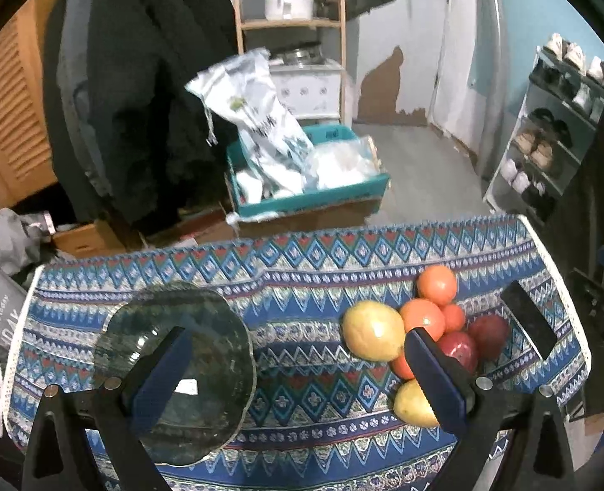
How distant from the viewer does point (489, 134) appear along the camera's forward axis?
1077 millimetres

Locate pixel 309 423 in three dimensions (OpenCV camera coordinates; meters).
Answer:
(0.009, 0.196, 0.234)

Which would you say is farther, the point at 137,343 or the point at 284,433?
the point at 137,343

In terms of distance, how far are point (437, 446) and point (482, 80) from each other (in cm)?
182.9

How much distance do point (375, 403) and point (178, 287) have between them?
0.981ft

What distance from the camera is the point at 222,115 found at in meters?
0.442

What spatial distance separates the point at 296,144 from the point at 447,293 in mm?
474

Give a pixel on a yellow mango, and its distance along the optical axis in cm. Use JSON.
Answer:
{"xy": [373, 330], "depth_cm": 26.7}

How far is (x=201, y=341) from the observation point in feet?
1.044

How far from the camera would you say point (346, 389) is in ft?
0.882

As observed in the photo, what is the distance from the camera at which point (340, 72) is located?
0.608 m

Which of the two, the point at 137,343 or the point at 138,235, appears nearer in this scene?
the point at 137,343

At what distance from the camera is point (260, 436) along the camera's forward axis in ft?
0.768

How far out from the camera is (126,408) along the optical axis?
5.3cm

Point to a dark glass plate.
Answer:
(212, 362)

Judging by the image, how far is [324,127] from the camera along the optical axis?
70.3 cm

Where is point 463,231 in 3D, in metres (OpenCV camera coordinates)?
(0.309, -0.028, 0.420)

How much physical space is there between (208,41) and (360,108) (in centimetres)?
130.7

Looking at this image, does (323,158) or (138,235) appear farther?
(138,235)
